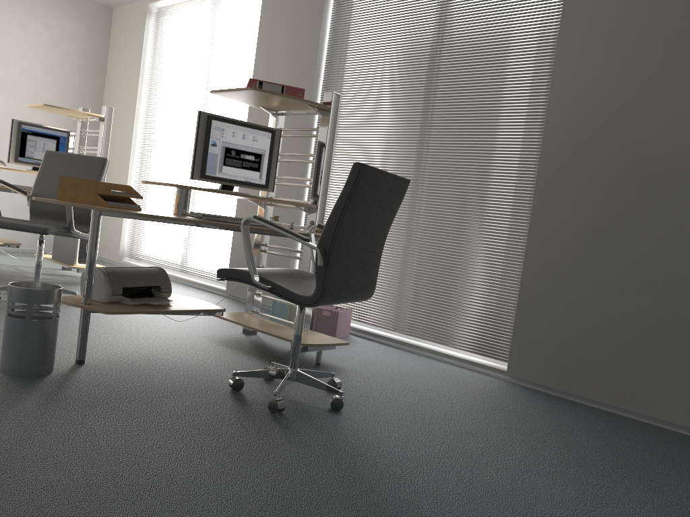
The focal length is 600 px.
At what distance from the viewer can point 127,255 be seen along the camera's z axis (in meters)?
6.85

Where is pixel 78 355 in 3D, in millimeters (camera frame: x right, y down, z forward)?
(-1221, 446, 2738)

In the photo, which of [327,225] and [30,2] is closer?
[327,225]

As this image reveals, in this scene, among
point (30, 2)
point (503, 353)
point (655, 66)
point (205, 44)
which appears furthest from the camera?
point (30, 2)

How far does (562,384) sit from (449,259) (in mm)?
1075

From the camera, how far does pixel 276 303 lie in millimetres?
4489

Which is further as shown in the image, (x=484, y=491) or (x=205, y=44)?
(x=205, y=44)

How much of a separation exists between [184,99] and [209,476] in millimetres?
5317

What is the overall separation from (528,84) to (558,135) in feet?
1.44

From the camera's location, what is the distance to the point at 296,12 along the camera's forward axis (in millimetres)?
5013

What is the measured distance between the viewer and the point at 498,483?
203 cm

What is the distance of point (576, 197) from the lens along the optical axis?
339 centimetres

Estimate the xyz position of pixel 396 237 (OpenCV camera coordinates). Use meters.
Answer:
(0.37, -0.15, 4.30)

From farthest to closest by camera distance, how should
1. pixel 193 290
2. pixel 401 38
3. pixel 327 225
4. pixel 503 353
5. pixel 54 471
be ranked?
pixel 193 290 → pixel 401 38 → pixel 503 353 → pixel 327 225 → pixel 54 471

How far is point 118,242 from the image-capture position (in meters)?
6.81

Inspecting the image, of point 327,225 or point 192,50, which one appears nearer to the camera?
point 327,225

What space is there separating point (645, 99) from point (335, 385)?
2215 millimetres

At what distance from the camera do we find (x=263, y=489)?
1.75m

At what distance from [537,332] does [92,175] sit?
10.5 feet

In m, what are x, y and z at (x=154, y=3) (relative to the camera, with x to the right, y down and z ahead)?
(-2.09, -2.81, 6.57)

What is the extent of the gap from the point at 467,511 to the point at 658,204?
2.10 meters

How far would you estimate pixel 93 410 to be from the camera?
86.1 inches

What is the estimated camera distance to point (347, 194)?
2.32 metres
